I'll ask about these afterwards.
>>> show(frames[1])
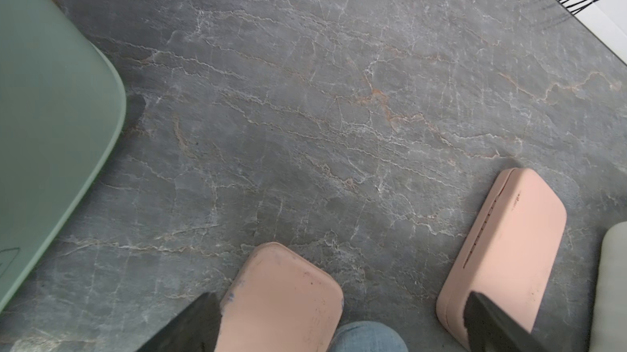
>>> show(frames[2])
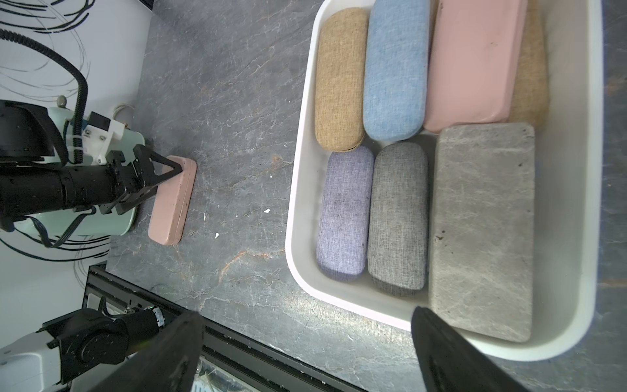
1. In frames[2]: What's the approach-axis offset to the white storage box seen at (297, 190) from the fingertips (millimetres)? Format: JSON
{"answer_mm": 176}
